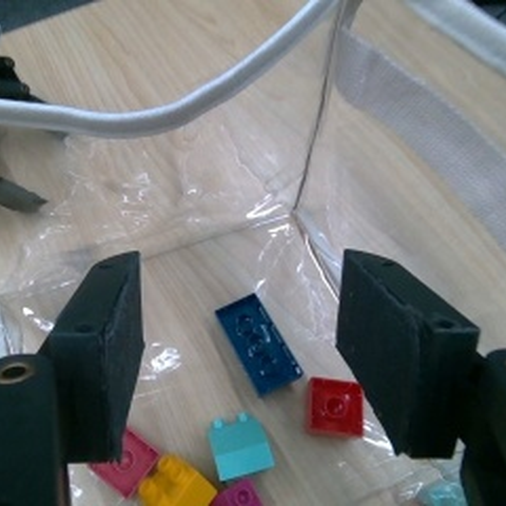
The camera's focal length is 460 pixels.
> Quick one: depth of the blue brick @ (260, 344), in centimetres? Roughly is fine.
The depth is 30 centimetres.
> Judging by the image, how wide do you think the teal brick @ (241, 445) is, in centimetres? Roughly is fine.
Just about 3 centimetres.
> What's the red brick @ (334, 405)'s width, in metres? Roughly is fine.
It's about 0.03 metres across.
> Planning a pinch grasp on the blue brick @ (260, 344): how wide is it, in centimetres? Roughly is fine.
Close to 3 centimetres.
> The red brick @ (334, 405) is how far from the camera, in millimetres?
It's 276 millimetres away.
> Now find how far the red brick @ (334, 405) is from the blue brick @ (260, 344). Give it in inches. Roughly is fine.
That's roughly 2 inches.
